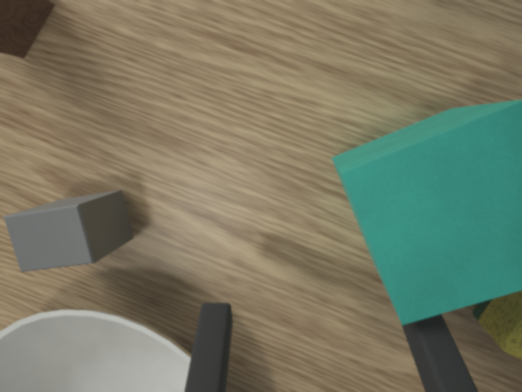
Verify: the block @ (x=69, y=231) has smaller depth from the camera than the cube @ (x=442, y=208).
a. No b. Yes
a
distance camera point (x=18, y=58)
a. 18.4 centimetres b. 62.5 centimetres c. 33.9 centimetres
a
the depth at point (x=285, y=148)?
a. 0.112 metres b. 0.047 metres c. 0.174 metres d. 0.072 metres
c
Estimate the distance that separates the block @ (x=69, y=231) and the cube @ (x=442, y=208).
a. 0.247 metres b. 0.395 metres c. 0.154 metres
c
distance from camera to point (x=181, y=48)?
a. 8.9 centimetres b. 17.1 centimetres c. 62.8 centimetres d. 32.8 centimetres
b
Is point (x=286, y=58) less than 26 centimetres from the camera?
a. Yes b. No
a
